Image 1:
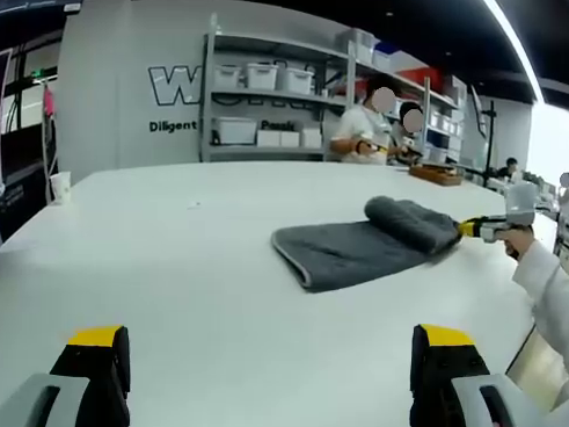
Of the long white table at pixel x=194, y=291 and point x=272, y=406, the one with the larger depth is the long white table at pixel x=194, y=291.
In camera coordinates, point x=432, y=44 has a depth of 2857 mm.
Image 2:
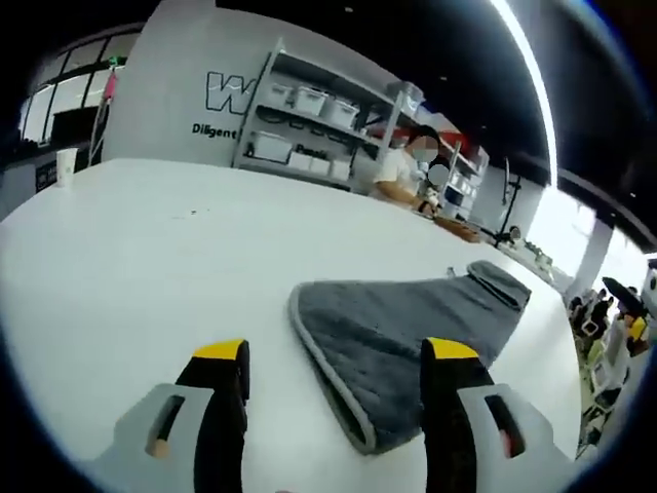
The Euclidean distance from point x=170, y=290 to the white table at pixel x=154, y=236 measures 107 mm.
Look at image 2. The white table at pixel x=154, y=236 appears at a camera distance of 200 mm.
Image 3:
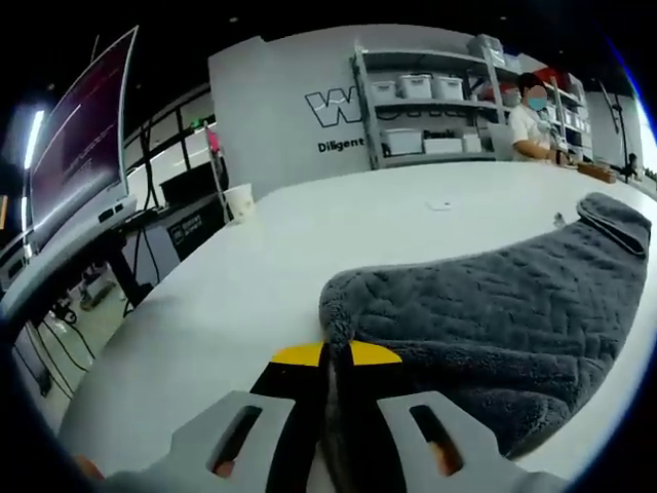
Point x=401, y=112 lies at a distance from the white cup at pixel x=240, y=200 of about 2481 mm.
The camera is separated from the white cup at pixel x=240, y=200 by 464 mm.
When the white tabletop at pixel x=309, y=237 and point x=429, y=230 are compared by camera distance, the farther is the white tabletop at pixel x=309, y=237.
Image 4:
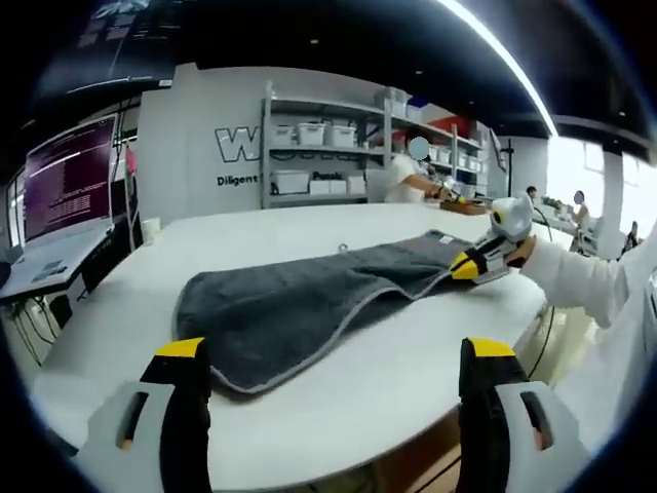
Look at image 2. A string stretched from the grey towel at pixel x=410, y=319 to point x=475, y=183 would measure 5328 mm.
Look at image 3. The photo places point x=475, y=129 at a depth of 2081 mm.
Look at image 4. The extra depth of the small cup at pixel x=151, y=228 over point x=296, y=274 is 154 mm.
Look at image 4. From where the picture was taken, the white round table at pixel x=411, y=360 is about 208 mm away.
